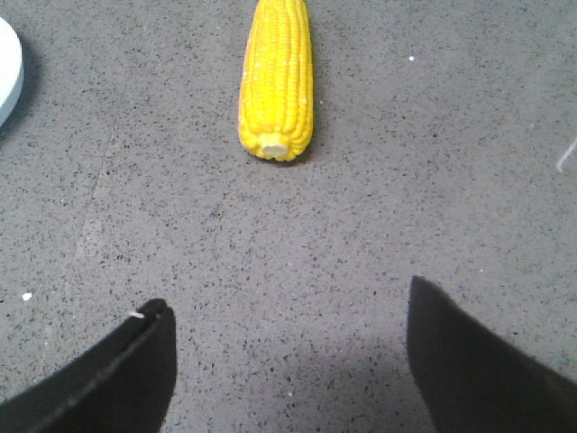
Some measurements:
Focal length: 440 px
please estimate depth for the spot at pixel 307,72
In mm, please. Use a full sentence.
In camera coordinates, the spot at pixel 307,72 has a depth of 314 mm.

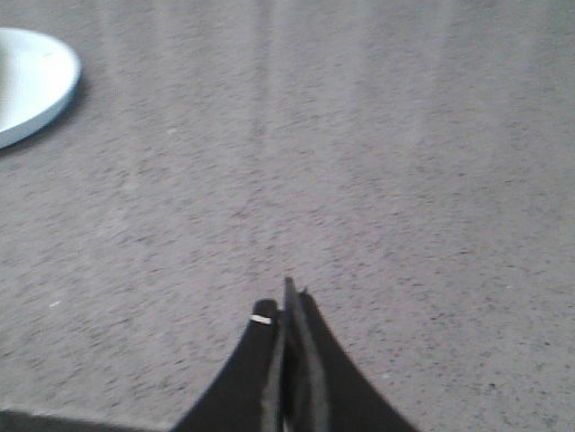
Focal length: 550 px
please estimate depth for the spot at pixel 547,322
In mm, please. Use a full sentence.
In camera coordinates, the spot at pixel 547,322 has a depth of 311 mm.

